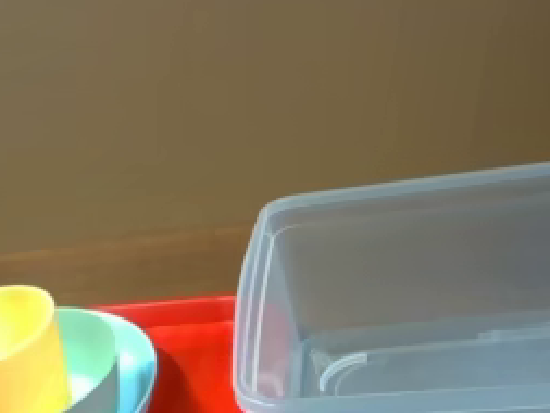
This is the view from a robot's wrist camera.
### What's the distance to the surface at <457, 279> from the camera position? Roughly is fine.
The camera is 41cm from the surface at <457, 279>.

### How far is the surface at <14, 259> from where the picture was taken? Roughly is fine.
Approximately 64cm.

### Tell me which of the surface at <459, 301> and the surface at <9, 46> sits nearer to the lens.
The surface at <459, 301> is closest.

